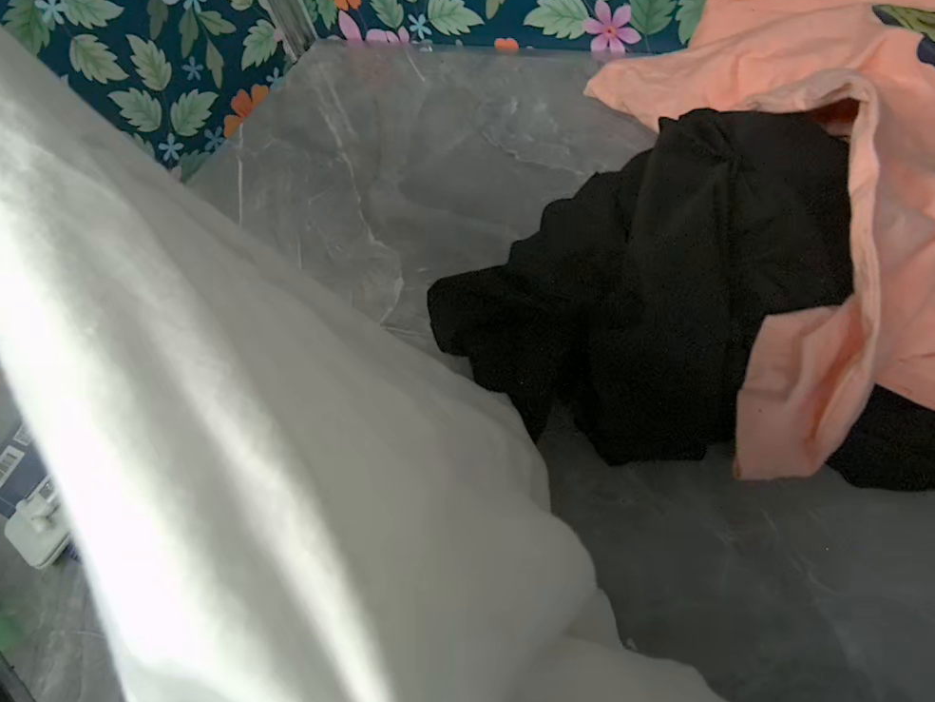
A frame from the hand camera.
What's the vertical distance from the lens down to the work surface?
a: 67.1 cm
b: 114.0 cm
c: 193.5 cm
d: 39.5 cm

d

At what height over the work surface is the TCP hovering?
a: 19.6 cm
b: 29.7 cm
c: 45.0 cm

b

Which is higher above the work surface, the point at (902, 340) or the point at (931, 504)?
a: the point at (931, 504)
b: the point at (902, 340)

b

